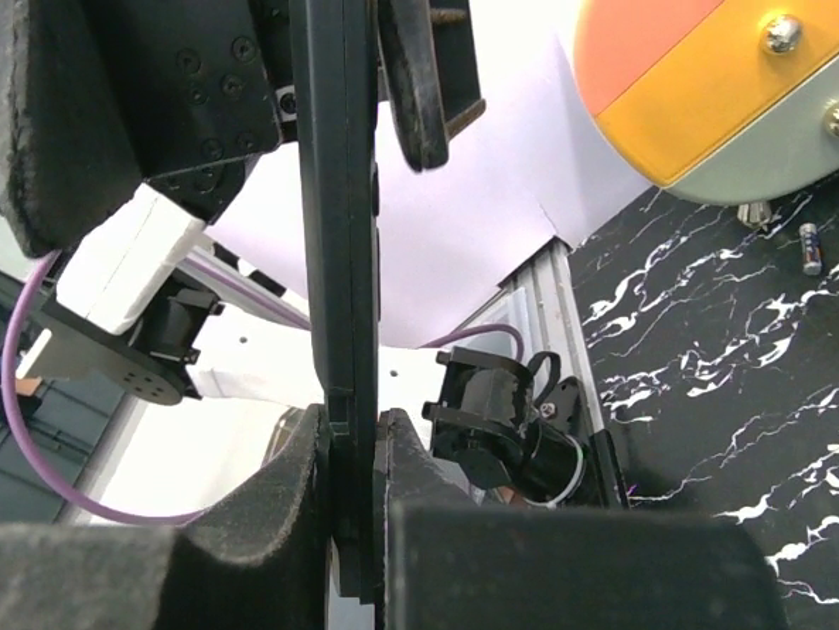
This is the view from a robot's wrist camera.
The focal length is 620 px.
From the end effector fingertips to the small battery @ 808,234 it is 433 mm.
